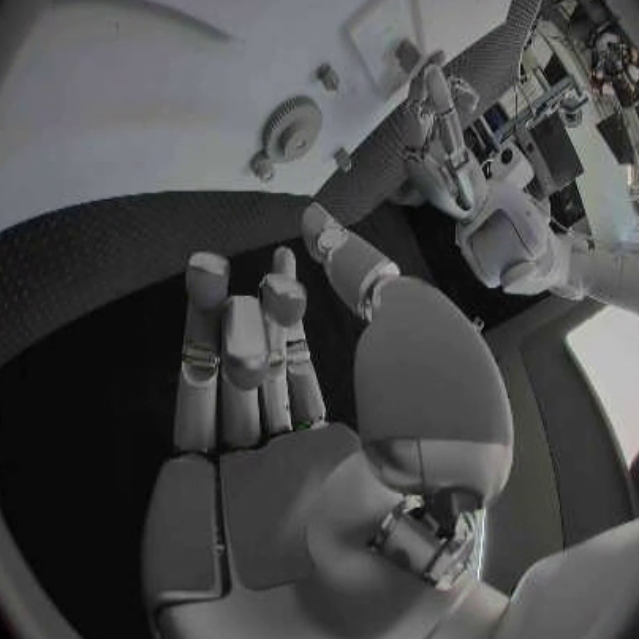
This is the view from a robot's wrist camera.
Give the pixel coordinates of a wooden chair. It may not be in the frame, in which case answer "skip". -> skip
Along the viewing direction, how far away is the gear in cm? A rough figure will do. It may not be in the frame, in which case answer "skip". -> 15 centimetres.
